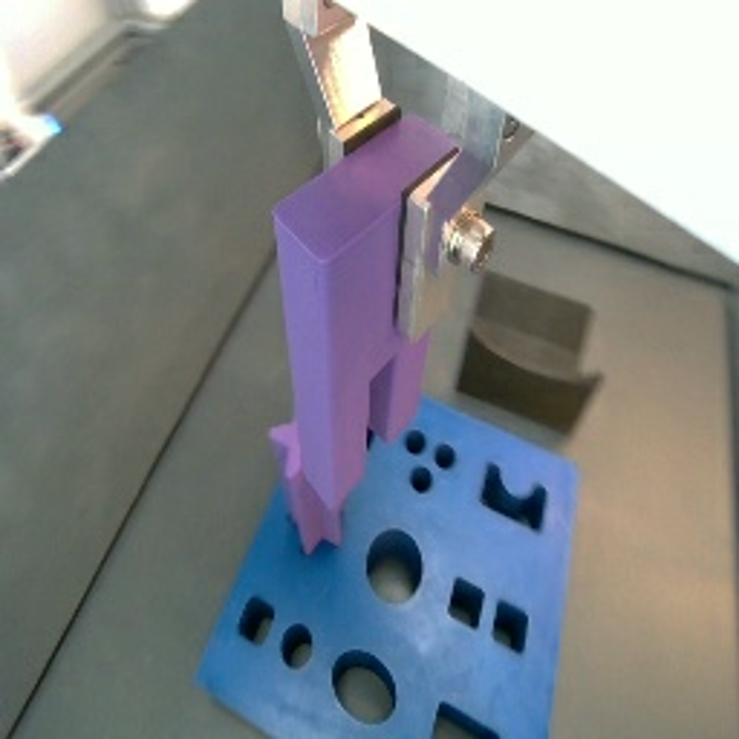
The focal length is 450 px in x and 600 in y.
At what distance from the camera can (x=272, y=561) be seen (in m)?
0.34

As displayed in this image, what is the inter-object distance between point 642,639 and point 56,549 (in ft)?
1.57

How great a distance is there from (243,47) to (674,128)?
0.60 meters

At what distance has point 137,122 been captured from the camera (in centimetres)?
45.4

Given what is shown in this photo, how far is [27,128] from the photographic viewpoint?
1.613ft

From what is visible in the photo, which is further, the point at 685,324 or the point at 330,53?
the point at 685,324

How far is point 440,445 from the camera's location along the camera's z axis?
38.9cm

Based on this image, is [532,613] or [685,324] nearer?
[532,613]

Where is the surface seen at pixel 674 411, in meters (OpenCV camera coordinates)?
(0.320, 0.030, 0.457)

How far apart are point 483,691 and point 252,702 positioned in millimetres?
155

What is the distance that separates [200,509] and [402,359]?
302 millimetres

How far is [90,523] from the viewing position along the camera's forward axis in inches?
15.19

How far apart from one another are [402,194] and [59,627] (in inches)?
15.63

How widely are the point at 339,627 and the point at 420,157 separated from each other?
26.5 cm

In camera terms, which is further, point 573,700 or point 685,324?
point 685,324

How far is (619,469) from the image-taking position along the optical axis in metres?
0.43

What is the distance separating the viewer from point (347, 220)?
0.12m

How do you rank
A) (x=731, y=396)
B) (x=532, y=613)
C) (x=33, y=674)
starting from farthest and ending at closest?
(x=731, y=396) > (x=33, y=674) > (x=532, y=613)

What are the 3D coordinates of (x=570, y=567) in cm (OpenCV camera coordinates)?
(18.1, 12.6, 38.8)

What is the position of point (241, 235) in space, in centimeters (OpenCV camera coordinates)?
(-13.9, -12.0, 52.6)

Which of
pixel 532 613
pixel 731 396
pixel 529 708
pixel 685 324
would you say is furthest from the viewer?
pixel 685 324

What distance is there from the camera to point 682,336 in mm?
501

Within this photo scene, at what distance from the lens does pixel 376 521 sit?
1.173ft
